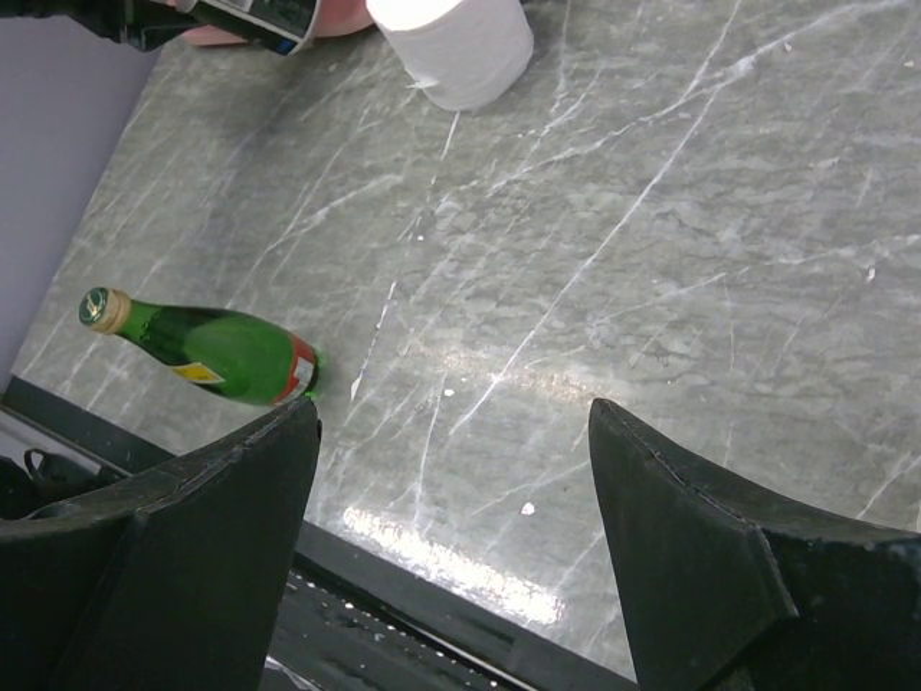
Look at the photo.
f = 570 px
Prompt: How far do I shift left or right to line up with the green bottle?
(1) left by 16.7 cm
(2) right by 16.7 cm
Response: (1) left by 16.7 cm

Prompt: How far forward along the gripper's axis does the white roll sit relative to the gripper's fingertips?
(1) 38.8 cm
(2) 60.4 cm
Response: (1) 38.8 cm

Prompt: What's the approach-axis offset to the green bottle from the fingertips?
(1) 8.2 cm
(2) 79.2 cm
(3) 17.4 cm
(4) 37.1 cm
Response: (3) 17.4 cm

